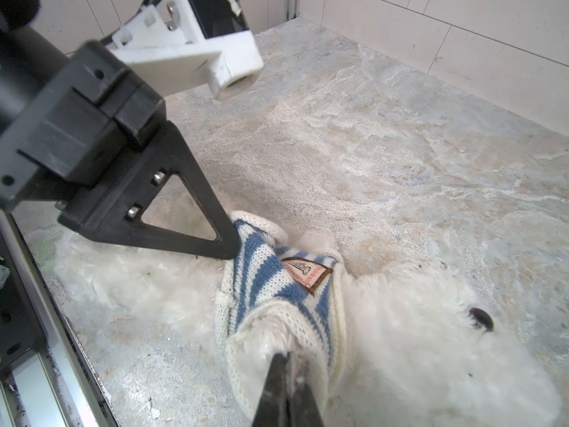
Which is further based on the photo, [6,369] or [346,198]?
[346,198]

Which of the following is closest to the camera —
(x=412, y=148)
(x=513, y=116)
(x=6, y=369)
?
(x=6, y=369)

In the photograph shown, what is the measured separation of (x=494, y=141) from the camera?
0.414 metres

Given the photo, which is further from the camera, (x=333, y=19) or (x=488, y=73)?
(x=333, y=19)

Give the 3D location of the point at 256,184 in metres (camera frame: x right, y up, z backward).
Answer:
(-0.039, 0.035, -0.339)

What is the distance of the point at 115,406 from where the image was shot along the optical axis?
19.5 centimetres

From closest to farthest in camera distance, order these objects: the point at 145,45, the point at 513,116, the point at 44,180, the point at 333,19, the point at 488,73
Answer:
the point at 44,180 < the point at 145,45 < the point at 513,116 < the point at 488,73 < the point at 333,19

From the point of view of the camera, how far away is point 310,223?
30.7cm

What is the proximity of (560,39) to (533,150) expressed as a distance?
0.550ft

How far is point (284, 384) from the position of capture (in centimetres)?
7.2

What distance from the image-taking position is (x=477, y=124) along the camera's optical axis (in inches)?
17.28

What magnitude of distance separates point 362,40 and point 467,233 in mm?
525

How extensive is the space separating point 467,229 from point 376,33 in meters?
0.498

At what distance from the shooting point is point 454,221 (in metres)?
0.319

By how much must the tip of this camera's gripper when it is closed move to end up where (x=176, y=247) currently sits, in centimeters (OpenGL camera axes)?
(-5.9, 3.8, -4.4)

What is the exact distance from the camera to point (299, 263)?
168mm

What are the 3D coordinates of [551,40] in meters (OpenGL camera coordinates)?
(0.432, 0.261, -0.418)

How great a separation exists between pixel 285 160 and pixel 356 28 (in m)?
0.460

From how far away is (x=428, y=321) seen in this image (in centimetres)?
15.9

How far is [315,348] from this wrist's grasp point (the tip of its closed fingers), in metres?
0.018

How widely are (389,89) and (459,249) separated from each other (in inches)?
12.97

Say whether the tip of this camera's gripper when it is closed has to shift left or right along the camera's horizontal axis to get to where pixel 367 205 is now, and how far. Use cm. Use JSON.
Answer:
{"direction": "right", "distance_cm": 11.4}

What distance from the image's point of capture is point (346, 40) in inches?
23.61

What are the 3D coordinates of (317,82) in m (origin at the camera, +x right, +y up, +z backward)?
(0.064, 0.240, -0.494)

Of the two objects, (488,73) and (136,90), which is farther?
(488,73)

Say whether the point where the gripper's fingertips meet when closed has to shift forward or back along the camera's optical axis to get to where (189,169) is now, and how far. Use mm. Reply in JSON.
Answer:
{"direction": "forward", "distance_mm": 42}

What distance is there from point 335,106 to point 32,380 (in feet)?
1.687
